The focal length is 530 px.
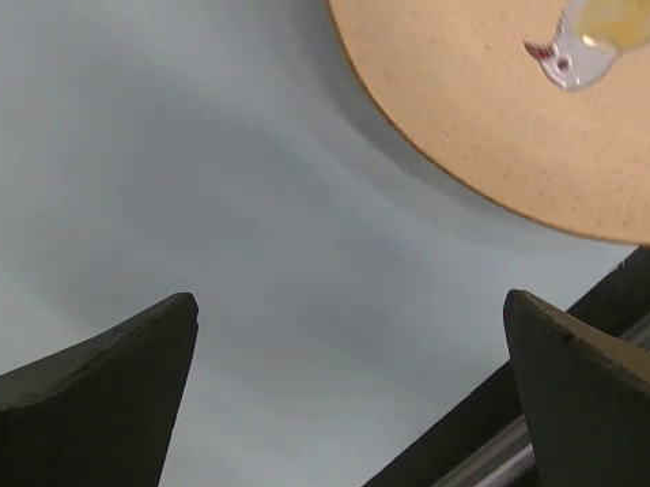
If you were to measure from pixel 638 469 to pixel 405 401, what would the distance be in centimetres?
15.8

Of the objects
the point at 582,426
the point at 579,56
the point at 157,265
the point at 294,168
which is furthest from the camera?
the point at 157,265

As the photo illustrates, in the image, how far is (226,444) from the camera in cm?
25.2

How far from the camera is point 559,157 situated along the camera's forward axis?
0.17 metres

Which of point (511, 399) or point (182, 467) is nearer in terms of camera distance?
point (511, 399)

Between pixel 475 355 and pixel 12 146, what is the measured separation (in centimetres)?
19.8

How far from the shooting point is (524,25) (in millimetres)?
164

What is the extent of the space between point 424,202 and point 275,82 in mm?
68

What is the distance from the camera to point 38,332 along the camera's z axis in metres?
0.24

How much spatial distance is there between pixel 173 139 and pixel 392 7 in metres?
0.09

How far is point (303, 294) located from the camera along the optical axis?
21.6cm

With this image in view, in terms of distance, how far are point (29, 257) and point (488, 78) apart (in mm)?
192

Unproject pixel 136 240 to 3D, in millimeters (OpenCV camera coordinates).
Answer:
(-74, -1, 214)

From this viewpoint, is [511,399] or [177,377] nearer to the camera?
[177,377]

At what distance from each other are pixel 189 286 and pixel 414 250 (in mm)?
92

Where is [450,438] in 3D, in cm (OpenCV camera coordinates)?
(5.8, 8.9, 23.9)

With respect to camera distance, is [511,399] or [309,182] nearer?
[309,182]

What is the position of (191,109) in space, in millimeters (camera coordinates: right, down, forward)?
(-47, -48, 191)

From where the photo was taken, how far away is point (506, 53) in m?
0.17

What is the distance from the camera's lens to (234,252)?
0.695ft

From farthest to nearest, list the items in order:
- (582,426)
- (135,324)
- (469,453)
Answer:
1. (469,453)
2. (135,324)
3. (582,426)

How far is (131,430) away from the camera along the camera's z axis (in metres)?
0.11

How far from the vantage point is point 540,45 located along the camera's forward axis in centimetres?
16.6
